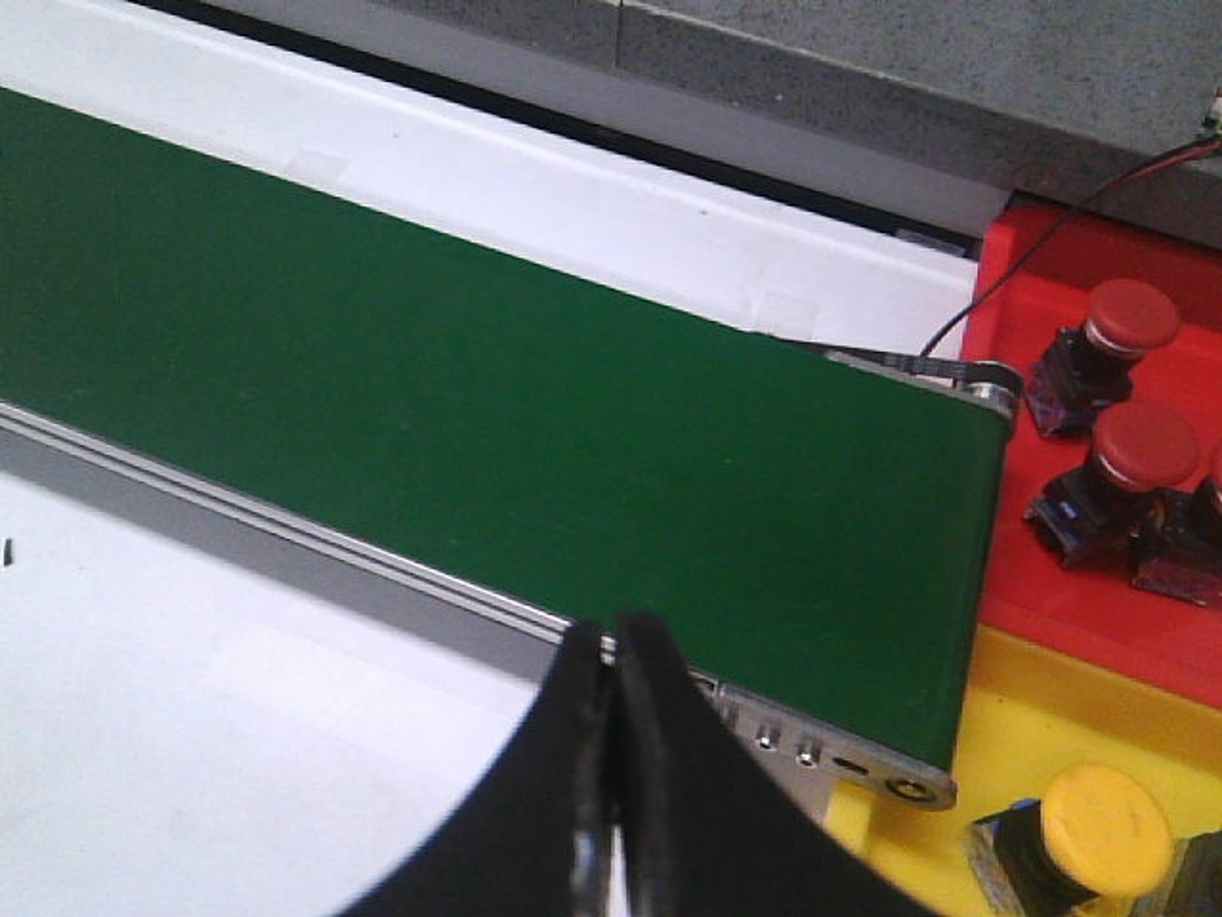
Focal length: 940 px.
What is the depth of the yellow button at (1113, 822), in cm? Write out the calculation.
Real size: about 3.6 cm
Opposite edges: (1064, 872), (1145, 791)
Size in the image = sqrt((1145 - 1064)^2 + (872 - 791)^2) = 115 px
Depth = focal length * real size / size in the image = 940 * 3.6 / 115 = 29.4 cm
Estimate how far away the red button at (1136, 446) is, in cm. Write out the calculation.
Real size: about 3.8 cm
Opposite edges: (1094, 456), (1193, 433)
Size in the image = sqrt((1193 - 1094)^2 + (456 - 433)^2) = 102 px
Depth = focal length * real size / size in the image = 940 * 3.8 / 102 = 35.0 cm
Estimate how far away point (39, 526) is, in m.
0.398
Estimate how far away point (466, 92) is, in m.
0.574
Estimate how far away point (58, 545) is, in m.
0.394
